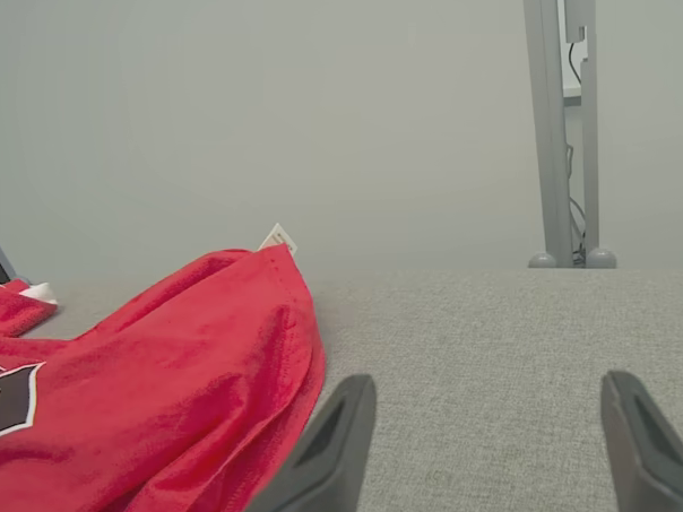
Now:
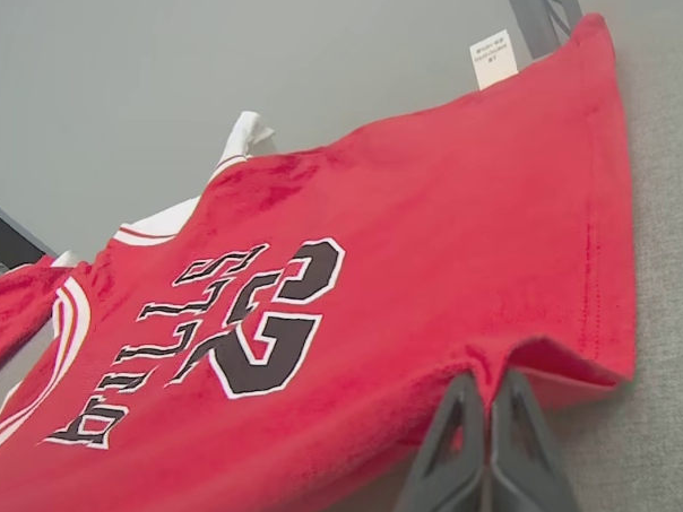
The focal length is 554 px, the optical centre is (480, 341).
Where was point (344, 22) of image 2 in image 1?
[391, 160]
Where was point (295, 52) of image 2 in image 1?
[336, 168]
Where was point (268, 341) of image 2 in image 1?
hidden
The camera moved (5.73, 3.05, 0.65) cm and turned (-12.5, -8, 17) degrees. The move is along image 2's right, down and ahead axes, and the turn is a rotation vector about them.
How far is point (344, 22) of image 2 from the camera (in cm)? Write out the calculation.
Same point in image 1: (391, 160)
Lens distortion: small
With the camera's turn undone = (391, 160) rotated by (12.5, 8, -17) degrees = (392, 47)
Disparity in x = 392 - 344 = 48 px
Pixels from centre = 392 - 480 = -88 px
Depth = (focal length × move right - pixels from centre × move ahead) / disparity = (554 × 5.73 - (-88) × 0.65) / 48 = (3174.42 - (-57.2)) / 48 = 3231.62 / 48 = 67.3 cm
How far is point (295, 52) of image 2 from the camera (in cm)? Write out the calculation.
Same point in image 1: (336, 168)
Lens distortion: small
With the camera's turn undone = (336, 168) rotated by (12.5, 8, -17) degrees = (342, 77)
Disparity in x = 342 - 295 = 47 px
Pixels from centre = 342 - 480 = -138 px
Depth = (focal length × move right - pixels from centre × move ahead) / disparity = (554 × 5.73 - (-138) × 0.65) / 47 = (3174.42 - (-89.7)) / 47 = 3264.12 / 47 = 69.4 cm
